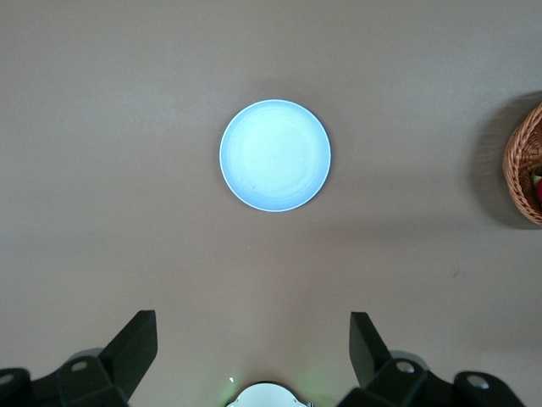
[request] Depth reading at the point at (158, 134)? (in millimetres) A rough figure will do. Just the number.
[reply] 609
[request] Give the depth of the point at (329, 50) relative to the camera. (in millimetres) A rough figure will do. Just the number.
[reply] 567
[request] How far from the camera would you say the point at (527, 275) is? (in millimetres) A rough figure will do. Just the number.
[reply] 638
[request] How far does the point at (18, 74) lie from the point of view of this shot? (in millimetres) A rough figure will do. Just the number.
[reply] 597
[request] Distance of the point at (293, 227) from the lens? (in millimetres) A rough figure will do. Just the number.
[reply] 637
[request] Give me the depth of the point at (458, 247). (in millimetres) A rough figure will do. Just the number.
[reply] 632
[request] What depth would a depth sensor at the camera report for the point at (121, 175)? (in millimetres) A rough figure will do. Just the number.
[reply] 630
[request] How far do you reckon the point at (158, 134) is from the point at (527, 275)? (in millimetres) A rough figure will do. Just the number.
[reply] 761
